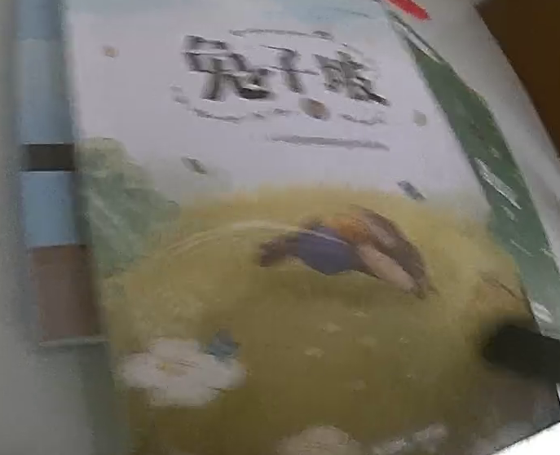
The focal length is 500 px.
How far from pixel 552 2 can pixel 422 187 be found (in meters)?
0.595

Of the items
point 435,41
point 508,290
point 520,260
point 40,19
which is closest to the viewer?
point 40,19

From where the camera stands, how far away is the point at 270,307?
14.1cm

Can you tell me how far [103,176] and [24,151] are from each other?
0.027 m

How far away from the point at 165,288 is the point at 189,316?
1.0cm

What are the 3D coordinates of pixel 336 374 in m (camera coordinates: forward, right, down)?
(0.141, 0.017, 0.042)

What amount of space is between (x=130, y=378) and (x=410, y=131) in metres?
0.155

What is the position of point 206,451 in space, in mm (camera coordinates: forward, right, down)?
(115, -18, 56)

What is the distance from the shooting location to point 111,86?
0.505 ft

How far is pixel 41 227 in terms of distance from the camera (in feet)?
0.420

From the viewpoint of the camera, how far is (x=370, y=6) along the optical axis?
253 millimetres

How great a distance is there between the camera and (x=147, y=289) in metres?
0.129

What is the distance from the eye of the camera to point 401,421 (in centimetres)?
14.4

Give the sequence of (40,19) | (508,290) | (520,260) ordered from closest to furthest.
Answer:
(40,19) → (508,290) → (520,260)

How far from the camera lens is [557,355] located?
14.8 cm

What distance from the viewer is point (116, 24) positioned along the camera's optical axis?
0.168 m

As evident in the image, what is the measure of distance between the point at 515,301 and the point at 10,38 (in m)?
0.223

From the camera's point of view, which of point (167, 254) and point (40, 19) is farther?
point (40, 19)

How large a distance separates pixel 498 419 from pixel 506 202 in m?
0.186

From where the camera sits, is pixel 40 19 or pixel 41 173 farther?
pixel 40 19

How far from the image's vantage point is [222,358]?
12.9 centimetres

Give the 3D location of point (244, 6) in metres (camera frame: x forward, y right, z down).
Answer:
(0.205, -0.012, -0.098)

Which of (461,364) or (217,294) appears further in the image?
(461,364)
